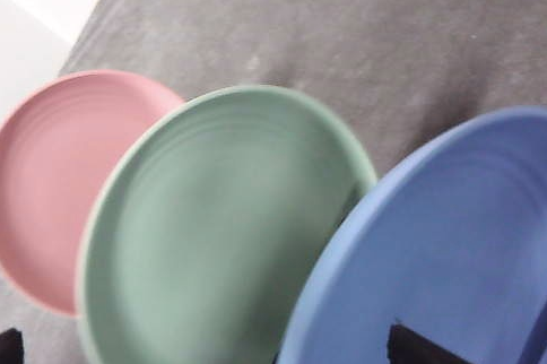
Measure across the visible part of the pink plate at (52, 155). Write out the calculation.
Physical span ~ 17.9 cm
Edge pixels: (8, 279), (113, 70)
Apparent span = sqrt((113 - 8)**2 + (279 - 70)**2) = 234 px
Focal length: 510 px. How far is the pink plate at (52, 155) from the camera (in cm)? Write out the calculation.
Depth = focal length * physical span / apparent span = 510 * 17.9 / 234 = 39.0 cm
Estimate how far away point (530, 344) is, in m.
0.236
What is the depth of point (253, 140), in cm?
28.8
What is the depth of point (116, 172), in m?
0.244
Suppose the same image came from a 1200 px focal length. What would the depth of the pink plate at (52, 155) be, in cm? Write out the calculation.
Depth = focal length * physical span / apparent span = 1200 * 17.9 / 234 = 91.8 cm
